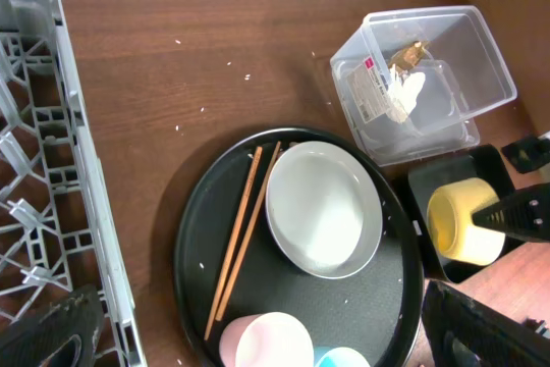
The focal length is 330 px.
In the direction the gripper is pointing, how far off is the round tray @ (198, 236)? No need to be exact.
=> That'd be 25 cm.
